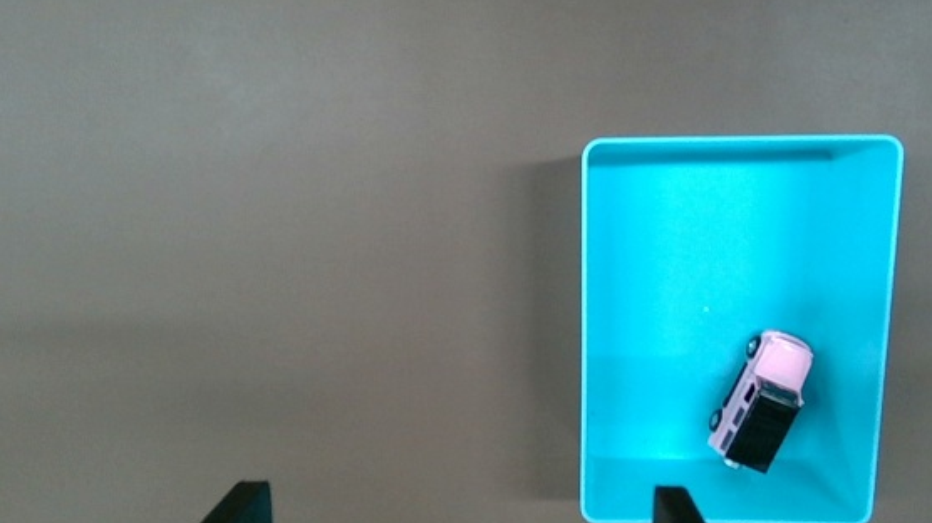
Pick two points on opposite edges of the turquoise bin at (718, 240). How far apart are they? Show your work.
Real size ≈ 26.0 cm
Edge pixels: (583, 329), (888, 331)
Size in the image = √((888 - 583)² + (331 - 329)²) = 305 px
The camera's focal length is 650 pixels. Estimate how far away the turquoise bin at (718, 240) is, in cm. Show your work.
Distance = focal length × real size / size in the image = 650 × 26.0 / 305 = 55.4 cm
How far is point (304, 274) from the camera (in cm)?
64.3
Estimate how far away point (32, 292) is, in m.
0.663
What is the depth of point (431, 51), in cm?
60.5
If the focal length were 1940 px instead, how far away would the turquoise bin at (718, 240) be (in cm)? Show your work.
Distance = focal length × real size / size in the image = 1940 × 26.0 / 305 = 165.4 cm
